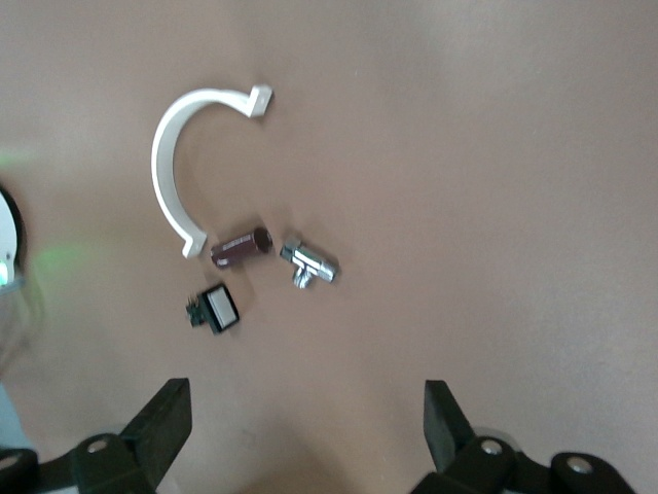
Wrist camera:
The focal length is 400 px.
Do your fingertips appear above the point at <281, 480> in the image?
Yes.
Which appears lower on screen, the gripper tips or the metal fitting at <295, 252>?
The gripper tips.
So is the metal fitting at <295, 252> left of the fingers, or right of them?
Left.
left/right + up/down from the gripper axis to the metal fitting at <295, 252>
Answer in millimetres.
26 millimetres to the left and 41 millimetres up.
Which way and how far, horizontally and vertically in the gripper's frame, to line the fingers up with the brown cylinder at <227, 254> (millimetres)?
98 millimetres to the left and 37 millimetres up.
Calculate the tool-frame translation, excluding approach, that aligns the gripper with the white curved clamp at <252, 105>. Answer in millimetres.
63 millimetres to the left and 177 millimetres up.
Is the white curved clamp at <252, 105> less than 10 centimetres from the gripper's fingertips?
No.
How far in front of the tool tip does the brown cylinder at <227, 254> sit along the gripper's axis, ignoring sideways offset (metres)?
0.253 metres.
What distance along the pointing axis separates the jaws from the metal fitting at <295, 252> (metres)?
0.231 metres.
